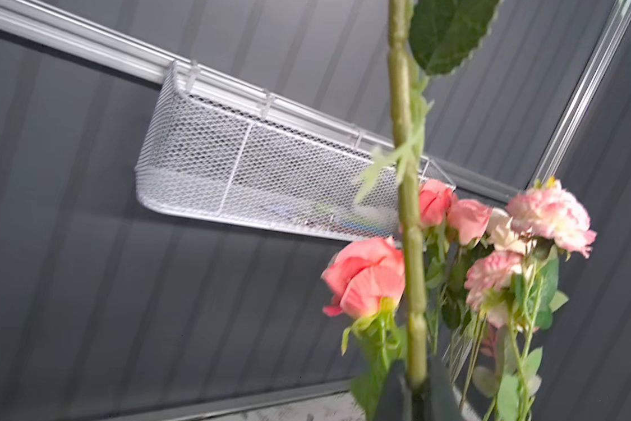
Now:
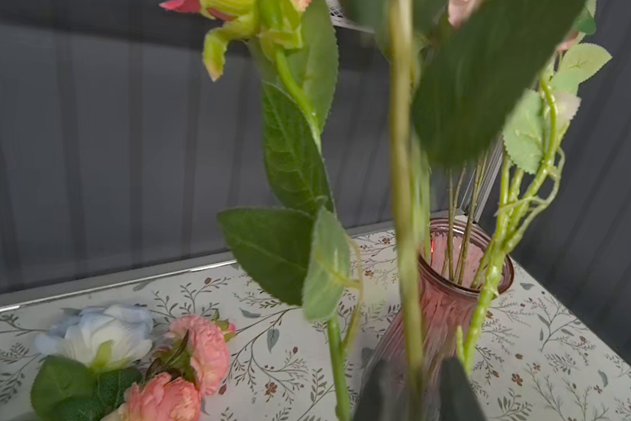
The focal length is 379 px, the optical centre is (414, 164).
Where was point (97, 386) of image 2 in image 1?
out of view
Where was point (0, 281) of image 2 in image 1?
[51, 416]
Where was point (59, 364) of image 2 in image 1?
out of view
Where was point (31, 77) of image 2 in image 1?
[147, 255]
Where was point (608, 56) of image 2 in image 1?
[565, 299]
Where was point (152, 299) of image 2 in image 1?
out of view
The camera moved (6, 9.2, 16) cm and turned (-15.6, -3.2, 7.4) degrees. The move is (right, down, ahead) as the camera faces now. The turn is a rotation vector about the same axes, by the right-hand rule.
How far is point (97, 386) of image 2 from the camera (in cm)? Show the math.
Match in image 1: out of view, so can't triangulate
Depth by eye ≈ 34.1 cm
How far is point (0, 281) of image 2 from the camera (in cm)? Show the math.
Match in image 1: (51, 416)
Lens distortion: small, but non-square pixels can throw off triangulation
Depth by eye ≈ 42.7 cm
